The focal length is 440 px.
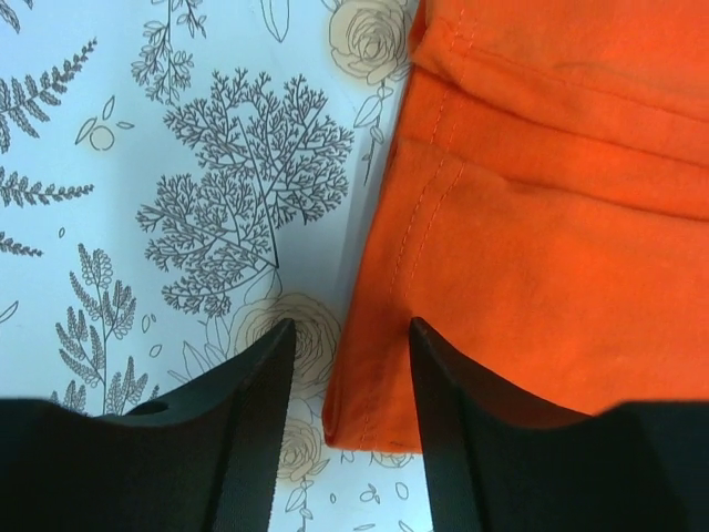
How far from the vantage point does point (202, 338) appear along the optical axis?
0.151m

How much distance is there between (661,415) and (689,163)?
0.156 meters

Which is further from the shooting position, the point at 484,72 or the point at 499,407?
the point at 484,72

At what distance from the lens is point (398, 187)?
0.447ft

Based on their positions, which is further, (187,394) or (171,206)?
(171,206)

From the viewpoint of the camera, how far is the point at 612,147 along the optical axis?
14.5cm

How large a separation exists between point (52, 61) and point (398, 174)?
0.110m

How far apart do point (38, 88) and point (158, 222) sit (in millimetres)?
52

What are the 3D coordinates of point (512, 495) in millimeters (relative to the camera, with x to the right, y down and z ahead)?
(21, 30, 58)

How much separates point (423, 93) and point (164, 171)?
0.085 metres

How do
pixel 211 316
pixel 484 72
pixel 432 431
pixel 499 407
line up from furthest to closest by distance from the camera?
pixel 211 316
pixel 484 72
pixel 432 431
pixel 499 407

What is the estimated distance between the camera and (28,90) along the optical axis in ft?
0.428

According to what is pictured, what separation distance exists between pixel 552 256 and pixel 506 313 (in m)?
0.025

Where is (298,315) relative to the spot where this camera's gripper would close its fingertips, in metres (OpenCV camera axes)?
(-0.018, -0.004, 0.003)

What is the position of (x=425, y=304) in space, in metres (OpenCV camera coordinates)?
(0.024, 0.011, 0.149)

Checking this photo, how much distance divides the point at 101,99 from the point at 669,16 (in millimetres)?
181

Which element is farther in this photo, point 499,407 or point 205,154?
point 205,154

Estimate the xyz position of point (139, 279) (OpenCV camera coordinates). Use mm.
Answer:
(-72, 3, 145)

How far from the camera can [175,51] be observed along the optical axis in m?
0.131

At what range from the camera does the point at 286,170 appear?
14.2 cm

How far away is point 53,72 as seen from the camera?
0.130 meters

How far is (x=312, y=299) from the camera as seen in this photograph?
0.152 meters

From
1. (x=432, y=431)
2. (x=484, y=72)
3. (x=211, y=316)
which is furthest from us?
(x=211, y=316)

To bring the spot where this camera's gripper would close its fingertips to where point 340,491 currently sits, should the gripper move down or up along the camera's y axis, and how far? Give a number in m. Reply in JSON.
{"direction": "down", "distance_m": 0.067}

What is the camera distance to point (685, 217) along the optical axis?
153 millimetres

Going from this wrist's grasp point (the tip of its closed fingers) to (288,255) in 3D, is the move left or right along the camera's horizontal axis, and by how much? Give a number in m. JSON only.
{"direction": "left", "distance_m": 0.021}

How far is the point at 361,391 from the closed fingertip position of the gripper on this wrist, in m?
0.024
